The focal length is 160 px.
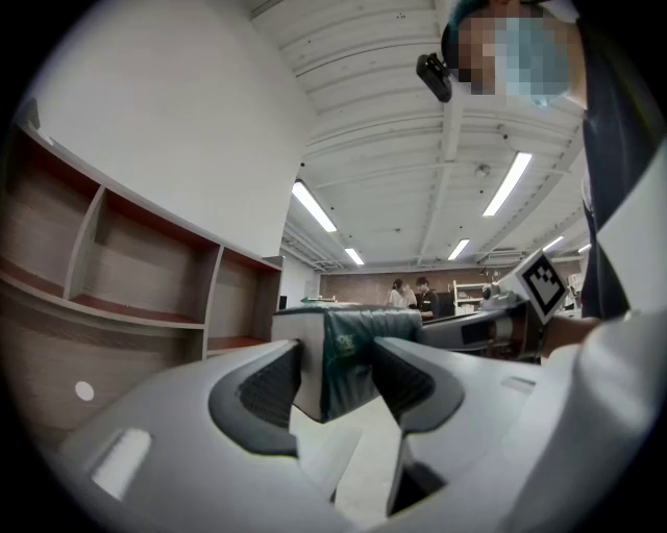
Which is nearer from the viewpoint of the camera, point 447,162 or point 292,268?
point 447,162

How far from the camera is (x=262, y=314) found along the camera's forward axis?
545mm

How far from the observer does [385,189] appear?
2174 millimetres

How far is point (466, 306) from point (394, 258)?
2651mm

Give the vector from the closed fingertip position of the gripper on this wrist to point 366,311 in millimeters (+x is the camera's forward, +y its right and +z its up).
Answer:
(1, 15, 18)

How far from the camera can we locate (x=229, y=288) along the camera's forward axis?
0.49 m

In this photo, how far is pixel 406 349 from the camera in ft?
0.28

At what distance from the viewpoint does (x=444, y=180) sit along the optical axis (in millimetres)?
1591

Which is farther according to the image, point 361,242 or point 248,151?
point 361,242

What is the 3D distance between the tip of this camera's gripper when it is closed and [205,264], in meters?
0.43

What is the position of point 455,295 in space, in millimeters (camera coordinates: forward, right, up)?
(3871, 3506, -909)

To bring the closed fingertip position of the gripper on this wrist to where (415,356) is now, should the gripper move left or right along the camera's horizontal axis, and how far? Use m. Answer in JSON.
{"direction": "right", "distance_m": 0.036}

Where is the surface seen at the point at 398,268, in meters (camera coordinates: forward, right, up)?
(4.782, 2.010, -0.129)

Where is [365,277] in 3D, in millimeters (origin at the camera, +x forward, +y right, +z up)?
(5097, 987, -444)

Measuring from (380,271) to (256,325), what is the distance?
4.69 metres

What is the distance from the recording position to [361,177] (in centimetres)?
195.3

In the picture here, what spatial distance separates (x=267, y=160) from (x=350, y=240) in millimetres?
3300

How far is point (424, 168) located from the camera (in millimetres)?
1531

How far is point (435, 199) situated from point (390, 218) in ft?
3.03

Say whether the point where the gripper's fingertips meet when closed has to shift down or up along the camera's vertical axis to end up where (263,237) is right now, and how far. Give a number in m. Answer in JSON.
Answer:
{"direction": "up", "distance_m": 0.168}

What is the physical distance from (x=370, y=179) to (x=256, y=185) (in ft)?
6.03

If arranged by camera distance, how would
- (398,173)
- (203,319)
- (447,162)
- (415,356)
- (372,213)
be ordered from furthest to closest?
(372,213) → (398,173) → (447,162) → (203,319) → (415,356)

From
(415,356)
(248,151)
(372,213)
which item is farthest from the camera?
(372,213)

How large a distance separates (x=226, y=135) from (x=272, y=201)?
35.2 centimetres

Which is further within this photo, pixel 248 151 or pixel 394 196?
pixel 394 196

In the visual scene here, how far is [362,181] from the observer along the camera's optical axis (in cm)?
207.0

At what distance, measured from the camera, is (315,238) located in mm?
3860
